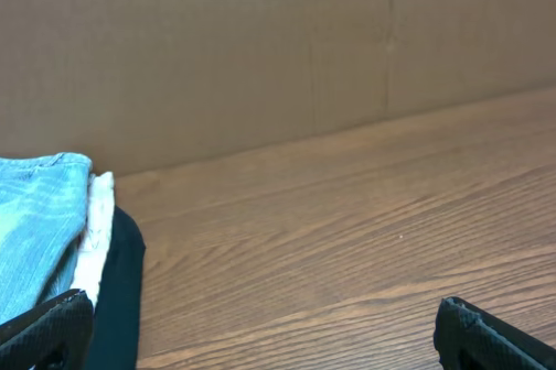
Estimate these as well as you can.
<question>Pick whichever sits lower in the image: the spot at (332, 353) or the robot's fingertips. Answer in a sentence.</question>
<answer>In the image, the spot at (332, 353) appears lower than the robot's fingertips.</answer>
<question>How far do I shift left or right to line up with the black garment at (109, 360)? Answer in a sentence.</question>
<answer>I'd say 12.6 cm to the left.</answer>
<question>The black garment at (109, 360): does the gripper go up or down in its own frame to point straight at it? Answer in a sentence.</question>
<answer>Go down.</answer>
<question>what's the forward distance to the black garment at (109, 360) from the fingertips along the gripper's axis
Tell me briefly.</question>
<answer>12.2 cm more.</answer>
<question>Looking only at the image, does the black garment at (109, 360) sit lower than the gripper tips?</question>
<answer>Yes.</answer>
